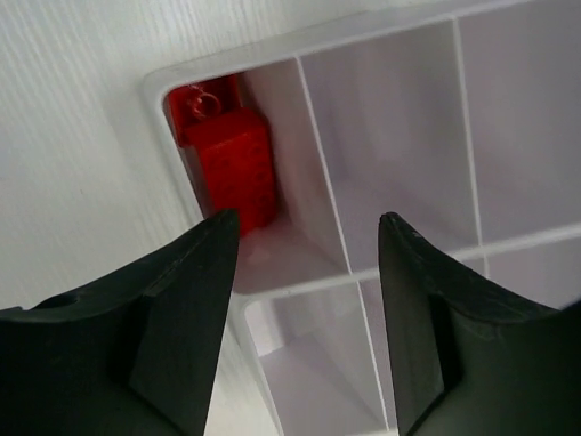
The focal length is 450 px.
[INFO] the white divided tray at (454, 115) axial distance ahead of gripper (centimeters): 3.9
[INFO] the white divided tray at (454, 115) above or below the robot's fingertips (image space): above
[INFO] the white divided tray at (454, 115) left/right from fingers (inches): right 2.2
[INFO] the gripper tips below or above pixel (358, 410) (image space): above
